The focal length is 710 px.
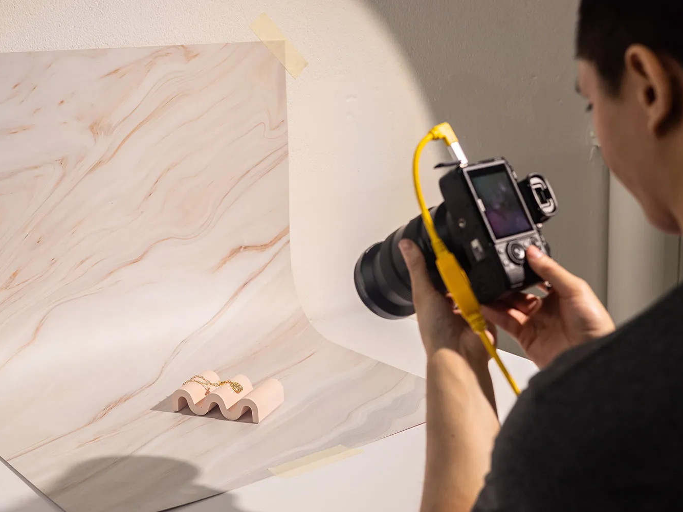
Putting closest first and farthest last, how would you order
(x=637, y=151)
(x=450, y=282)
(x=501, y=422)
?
(x=637, y=151) → (x=450, y=282) → (x=501, y=422)

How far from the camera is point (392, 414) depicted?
138 centimetres

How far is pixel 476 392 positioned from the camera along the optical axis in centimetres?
79

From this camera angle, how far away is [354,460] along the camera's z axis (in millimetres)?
1212

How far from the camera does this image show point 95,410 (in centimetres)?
148

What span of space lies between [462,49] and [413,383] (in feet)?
3.33

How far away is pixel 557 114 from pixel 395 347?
0.95 metres

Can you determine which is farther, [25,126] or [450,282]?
[25,126]

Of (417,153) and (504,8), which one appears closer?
(417,153)

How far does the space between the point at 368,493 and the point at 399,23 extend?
1.31m

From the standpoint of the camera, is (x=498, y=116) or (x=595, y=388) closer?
(x=595, y=388)

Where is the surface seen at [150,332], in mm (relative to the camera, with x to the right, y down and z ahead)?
(-475, 189, 1772)

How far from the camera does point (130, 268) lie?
1.77 metres

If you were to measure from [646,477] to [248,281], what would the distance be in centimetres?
152

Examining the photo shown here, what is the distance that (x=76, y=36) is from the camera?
5.39 ft

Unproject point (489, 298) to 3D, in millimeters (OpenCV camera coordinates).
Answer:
(170, 49, 814)

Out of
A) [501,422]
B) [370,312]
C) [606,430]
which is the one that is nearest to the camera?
[606,430]

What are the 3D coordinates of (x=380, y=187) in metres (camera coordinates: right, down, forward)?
(0.11, -0.20, 2.04)

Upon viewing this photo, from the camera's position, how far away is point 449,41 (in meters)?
2.00

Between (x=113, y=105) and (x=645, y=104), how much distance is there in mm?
1394

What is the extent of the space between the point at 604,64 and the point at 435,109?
145 cm

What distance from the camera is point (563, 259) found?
2291mm

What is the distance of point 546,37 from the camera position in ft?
7.02
